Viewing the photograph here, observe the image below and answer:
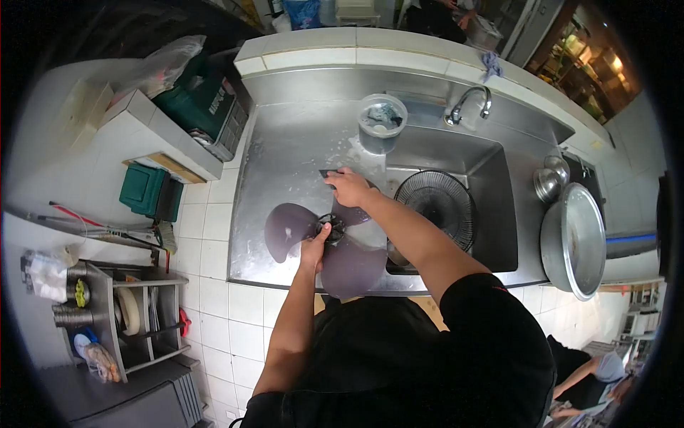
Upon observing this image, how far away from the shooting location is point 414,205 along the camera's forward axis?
0.952 m

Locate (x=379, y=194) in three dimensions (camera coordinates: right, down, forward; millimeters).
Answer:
(93, -73, 490)

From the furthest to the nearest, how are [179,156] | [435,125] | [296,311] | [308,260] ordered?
1. [179,156]
2. [435,125]
3. [308,260]
4. [296,311]

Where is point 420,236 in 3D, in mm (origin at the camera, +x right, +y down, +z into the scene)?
(147, 18, 371)

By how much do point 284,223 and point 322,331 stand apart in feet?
2.991

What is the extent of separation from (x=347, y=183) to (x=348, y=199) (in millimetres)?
41

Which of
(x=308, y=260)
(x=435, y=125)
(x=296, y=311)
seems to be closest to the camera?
(x=296, y=311)

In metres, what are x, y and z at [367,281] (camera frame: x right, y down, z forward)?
(0.077, 0.142, 0.557)

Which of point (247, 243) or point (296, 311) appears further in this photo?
point (247, 243)

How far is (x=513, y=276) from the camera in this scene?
1.793 feet

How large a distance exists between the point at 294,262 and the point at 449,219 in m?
0.724

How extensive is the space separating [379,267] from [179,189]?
5.516 feet

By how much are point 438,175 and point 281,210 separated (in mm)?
771

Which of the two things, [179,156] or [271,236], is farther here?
[179,156]

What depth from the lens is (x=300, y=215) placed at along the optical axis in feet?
2.052

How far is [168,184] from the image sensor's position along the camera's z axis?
49.31 inches

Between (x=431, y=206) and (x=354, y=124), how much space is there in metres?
0.517

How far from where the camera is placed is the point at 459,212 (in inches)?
36.57

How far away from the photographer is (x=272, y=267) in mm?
617

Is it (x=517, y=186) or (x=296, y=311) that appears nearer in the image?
(x=296, y=311)

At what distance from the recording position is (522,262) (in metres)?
0.560

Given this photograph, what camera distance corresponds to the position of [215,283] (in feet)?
4.424

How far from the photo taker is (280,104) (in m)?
0.721
